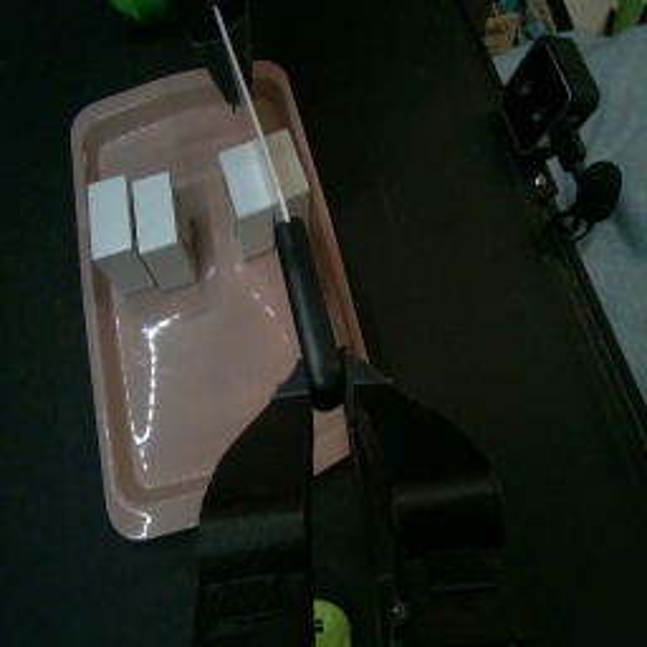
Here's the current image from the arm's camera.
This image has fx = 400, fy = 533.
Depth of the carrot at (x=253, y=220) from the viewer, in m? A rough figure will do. I don't see a carrot.
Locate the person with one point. I'd need a view that shows the person, and this one doesn't.
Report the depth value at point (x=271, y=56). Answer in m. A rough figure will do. Approx. 0.30 meters
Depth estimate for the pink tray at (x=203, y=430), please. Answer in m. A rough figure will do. Approx. 0.22 meters
